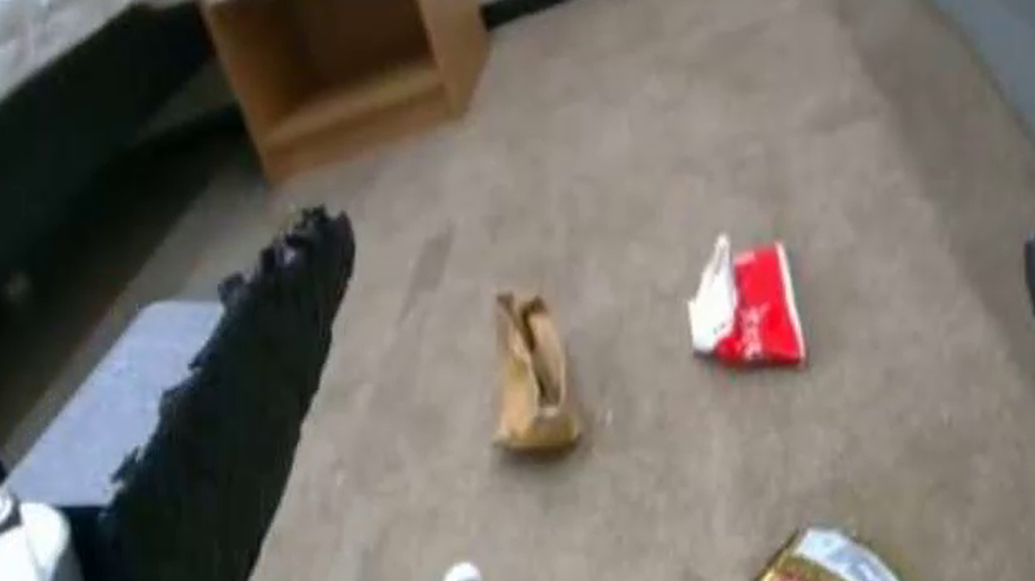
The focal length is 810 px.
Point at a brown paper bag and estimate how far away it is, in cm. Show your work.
Location: (535, 399)
Edges: (538, 452), (539, 298)
Apparent span = √((539 − 538)² + (452 − 298)²) = 154 px
Actual span ≈ 15.1 cm
Distance from the camera = focal length × actual span / apparent span = 810 × 15.1 / 154 = 79.4 cm
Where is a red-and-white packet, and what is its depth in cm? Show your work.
Location: (746, 324)
Edges: (689, 302), (794, 299)
Apparent span = √((794 − 689)² + (302 − 299)²) = 105 px
Actual span ≈ 10.9 cm
Distance from the camera = focal length × actual span / apparent span = 810 × 10.9 / 105 = 84.1 cm
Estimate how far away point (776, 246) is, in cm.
87.3
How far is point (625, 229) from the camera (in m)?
1.030
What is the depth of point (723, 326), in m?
0.781
